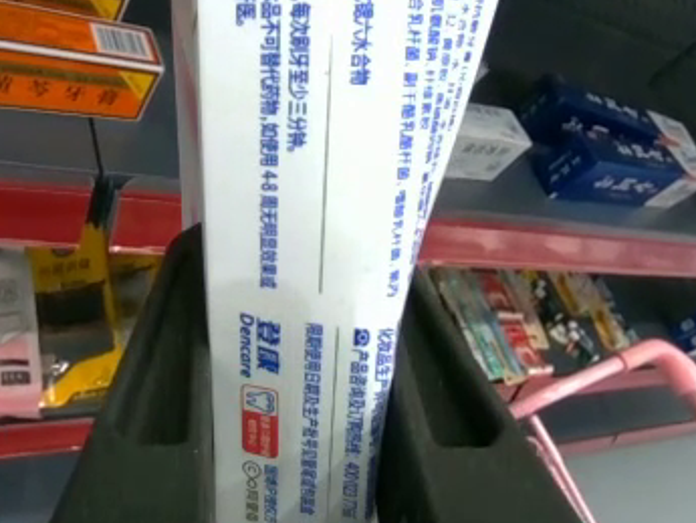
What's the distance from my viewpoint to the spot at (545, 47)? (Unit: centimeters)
around 84.9 centimeters
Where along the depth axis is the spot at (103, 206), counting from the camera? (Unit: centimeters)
around 36.6 centimeters
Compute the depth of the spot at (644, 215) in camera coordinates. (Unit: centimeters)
around 76.4 centimeters
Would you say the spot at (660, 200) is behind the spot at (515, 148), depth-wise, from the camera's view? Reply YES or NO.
YES
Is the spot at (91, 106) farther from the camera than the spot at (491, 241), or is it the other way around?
the spot at (491, 241)
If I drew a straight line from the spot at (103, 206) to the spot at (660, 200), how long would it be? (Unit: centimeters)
around 64.1 centimeters
